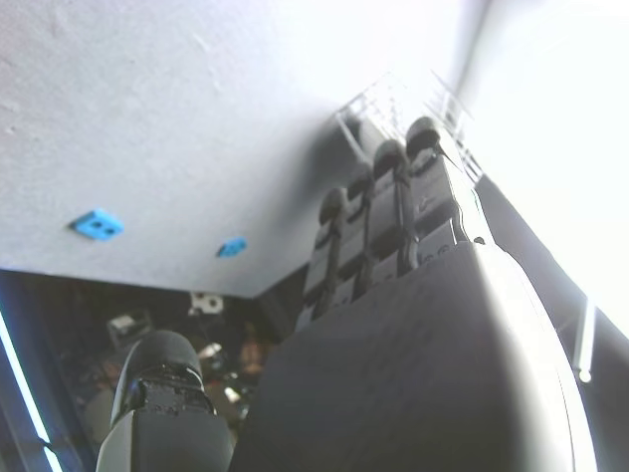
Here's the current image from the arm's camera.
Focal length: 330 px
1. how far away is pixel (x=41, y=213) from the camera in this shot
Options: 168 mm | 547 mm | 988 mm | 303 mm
303 mm
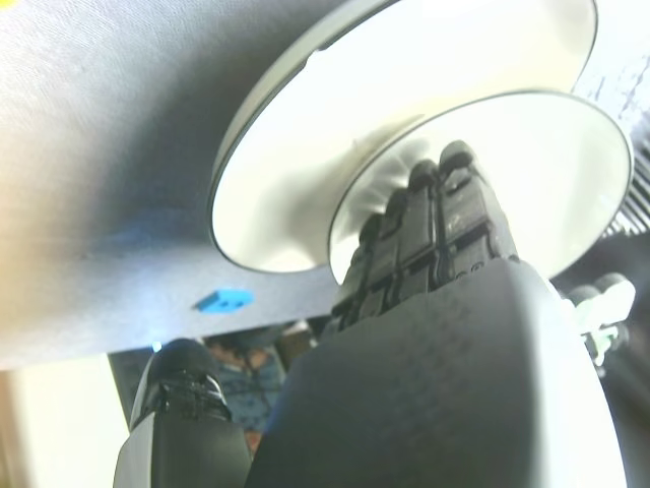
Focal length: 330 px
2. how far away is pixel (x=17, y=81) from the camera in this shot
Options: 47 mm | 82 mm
82 mm
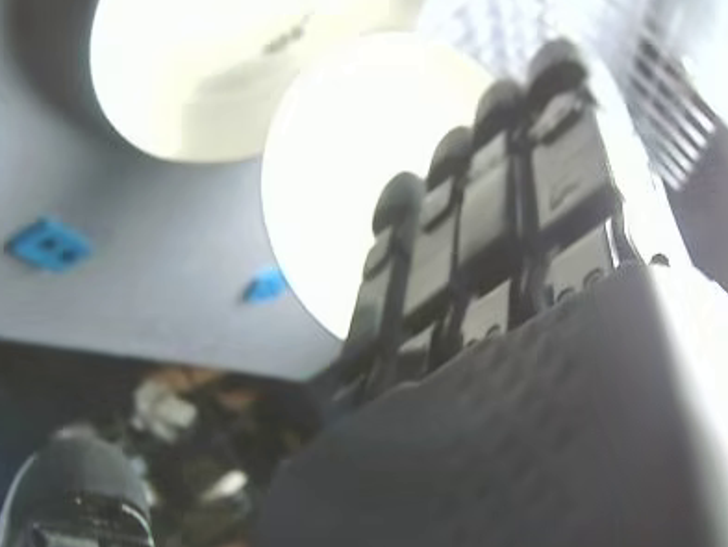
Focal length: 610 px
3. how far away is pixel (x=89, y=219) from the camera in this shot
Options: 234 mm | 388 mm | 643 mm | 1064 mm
388 mm
